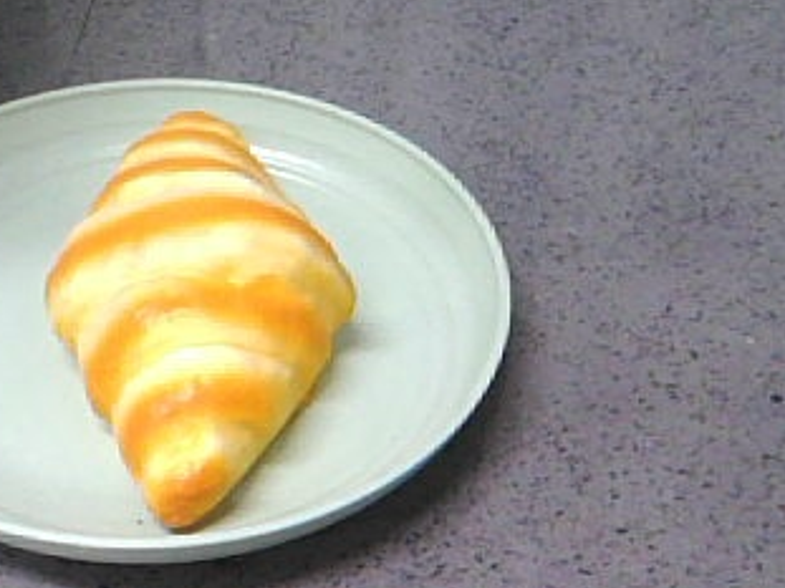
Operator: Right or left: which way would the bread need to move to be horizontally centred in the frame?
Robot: right
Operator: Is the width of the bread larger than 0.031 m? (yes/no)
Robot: yes
